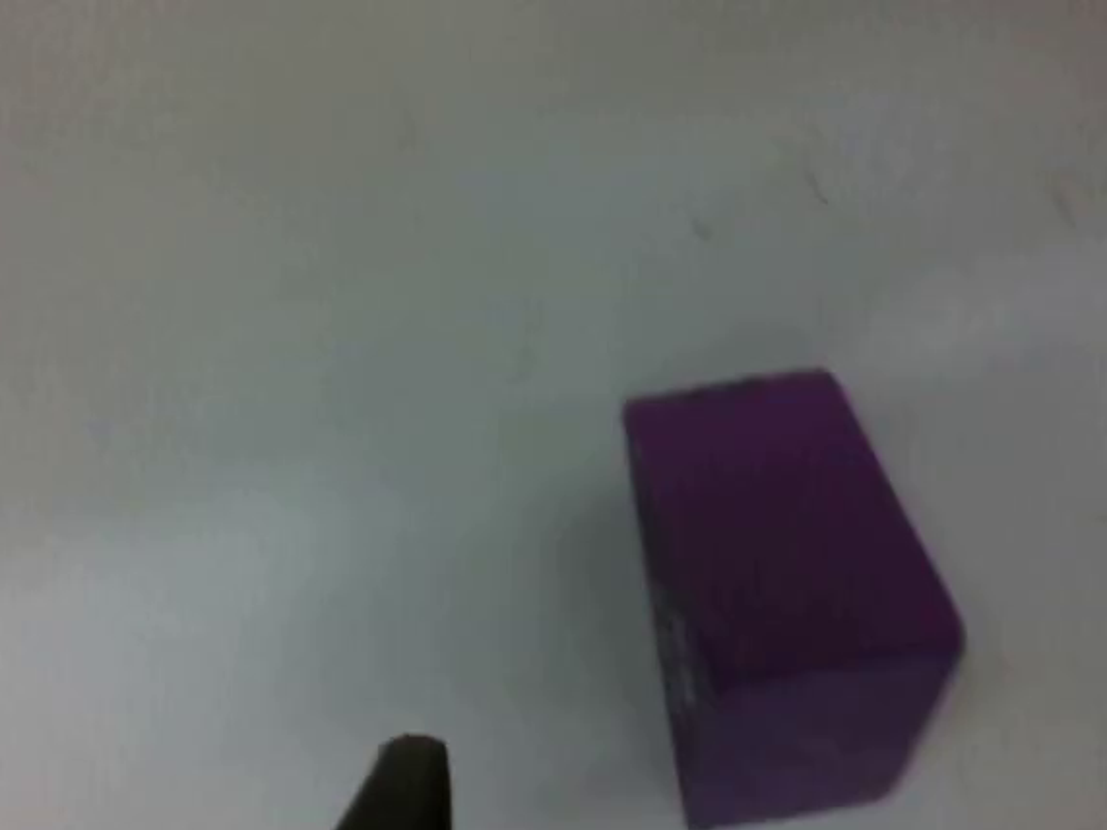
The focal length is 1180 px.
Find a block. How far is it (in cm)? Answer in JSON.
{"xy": [778, 592], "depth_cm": 13.7}
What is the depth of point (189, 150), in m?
0.149
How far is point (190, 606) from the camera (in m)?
0.155
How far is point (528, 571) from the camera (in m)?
0.160
